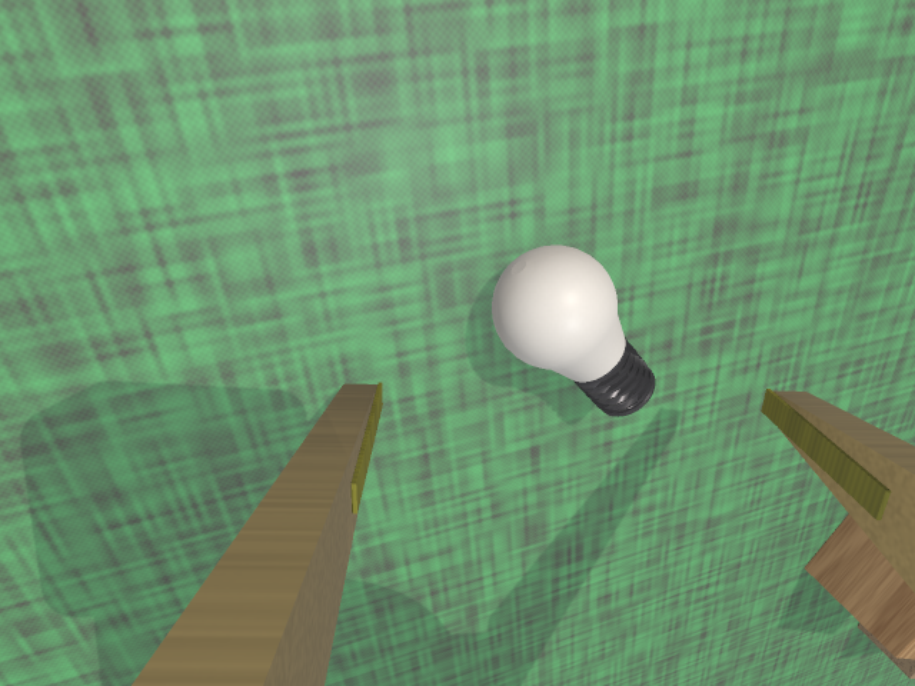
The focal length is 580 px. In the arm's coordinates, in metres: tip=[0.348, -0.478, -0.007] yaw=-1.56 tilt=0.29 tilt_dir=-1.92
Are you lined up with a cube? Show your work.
Cube: pixel (867, 586)
Where the gripper would land: (542, 360)
Offset right in the picture: about 0.112 m
Offset up in the picture: about -0.087 m
Picture right, in the arm's axes = (cos(yaw), sin(yaw)) = (cos(-1.56), sin(-1.56)) = (0.011, -1.000)
Picture up, in the arm's axes = (-sin(yaw), cos(yaw)) = (1.000, 0.011)
Move = offset right * picture right + offset up * picture up = 0.112 * (0.011, -1.000) + (-0.087) * (1.000, 0.011) = (-0.086, -0.113) m
Target = tip + move = (0.348, -0.478) + (-0.086, -0.113) = (0.262, -0.591) m
Distance to move = sqrt((-0.086)^2 + (-0.113)^2) = 0.142 m
Lined up (within 0.02 m)? 0.142 >= 0.02, so no
